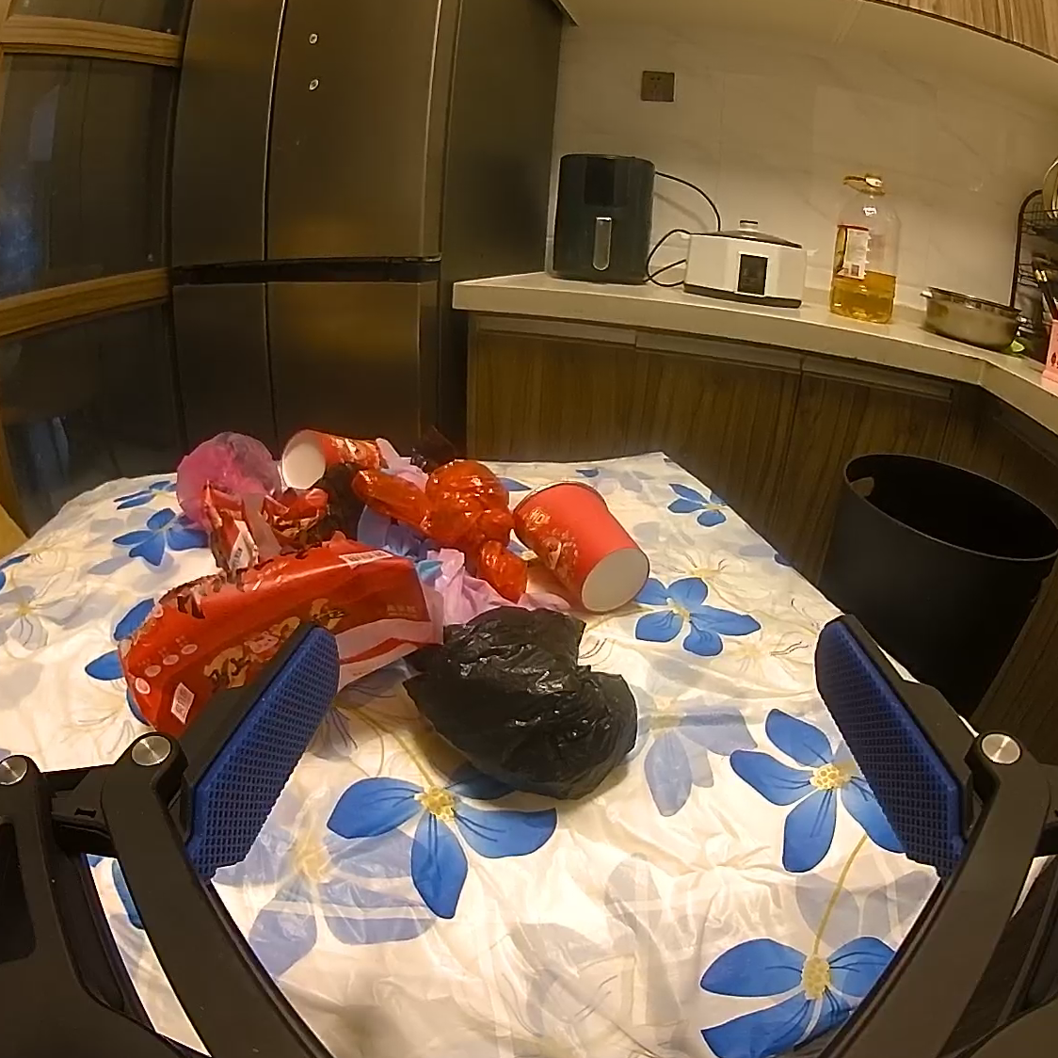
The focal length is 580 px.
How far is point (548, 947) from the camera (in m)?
0.18
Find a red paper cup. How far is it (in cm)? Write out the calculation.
Pixel: (569, 524)
Endpoints: (537, 491), (632, 597)
Size in pixels = sqrt((632 - 537)^2 + (597 - 491)^2) = 142 px
True size: about 9.9 cm
Depth = focal length * true size / size in pixels = 580 * 9.9 / 142 = 40.4 cm
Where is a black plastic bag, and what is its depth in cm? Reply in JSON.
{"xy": [506, 690], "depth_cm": 24.2}
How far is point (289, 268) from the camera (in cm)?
96.8
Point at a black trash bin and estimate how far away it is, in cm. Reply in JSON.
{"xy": [940, 558], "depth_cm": 36.2}
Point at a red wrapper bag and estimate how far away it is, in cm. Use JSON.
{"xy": [213, 631], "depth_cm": 19.8}
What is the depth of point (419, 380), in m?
0.99
